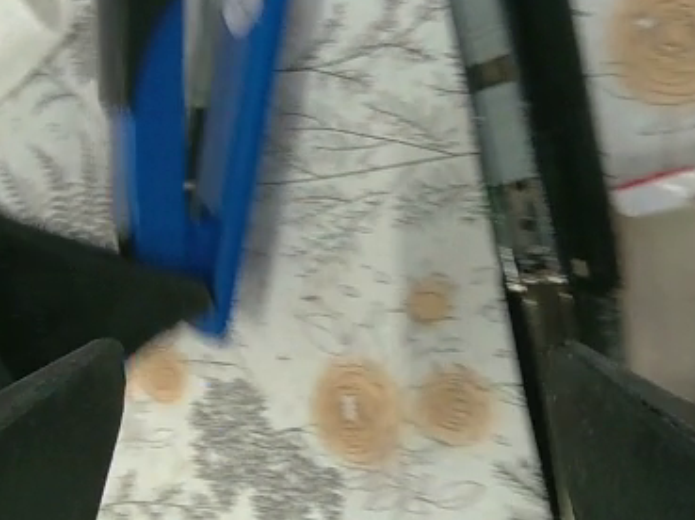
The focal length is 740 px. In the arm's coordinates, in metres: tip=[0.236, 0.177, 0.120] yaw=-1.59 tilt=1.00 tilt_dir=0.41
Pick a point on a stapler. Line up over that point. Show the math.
Stapler: at (187, 166)
Going straight down, the gripper lands at: (504, 330)
Gap right in the picture: about -0.110 m
Gap up in the picture: about 0.056 m
Picture right, in the arm's axes = (cos(yaw), sin(yaw)) = (cos(-1.59), sin(-1.59)) = (-0.019, -1.000)
Picture up, in the arm's axes = (-sin(yaw), cos(yaw)) = (1.000, -0.019)
Move = gap right * picture right + gap up * picture up = -0.110 * (-0.019, -1.000) + 0.056 * (1.000, -0.019) = (0.058, 0.109) m
Goal = tip + move = (0.236, 0.177) + (0.058, 0.109) = (0.294, 0.286) m
Length of the move = sqrt(0.058^2 + 0.109^2) = 0.123 m
Lined up before the move (within 0.02 m)? 0.123 >= 0.02, so no
